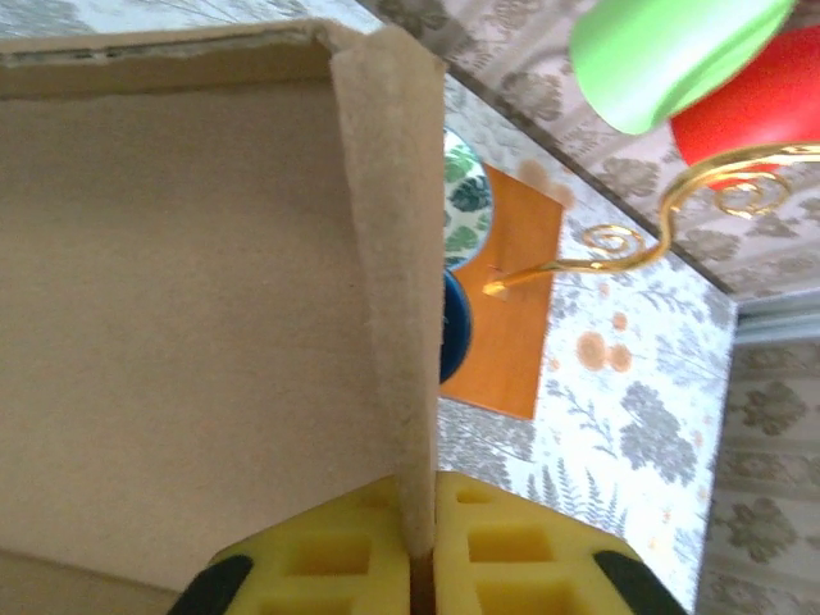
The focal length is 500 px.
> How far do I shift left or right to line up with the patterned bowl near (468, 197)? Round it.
5 cm to the right
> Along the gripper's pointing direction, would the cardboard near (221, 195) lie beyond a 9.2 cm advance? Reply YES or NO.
NO
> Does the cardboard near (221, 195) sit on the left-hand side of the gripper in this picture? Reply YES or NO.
YES
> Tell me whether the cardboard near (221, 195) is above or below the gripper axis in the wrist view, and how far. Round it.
5 cm up
